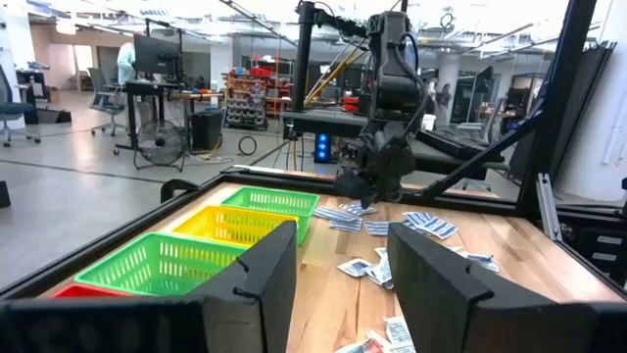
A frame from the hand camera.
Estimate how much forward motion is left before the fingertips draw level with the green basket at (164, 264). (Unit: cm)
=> 23 cm
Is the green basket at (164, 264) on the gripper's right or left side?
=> left
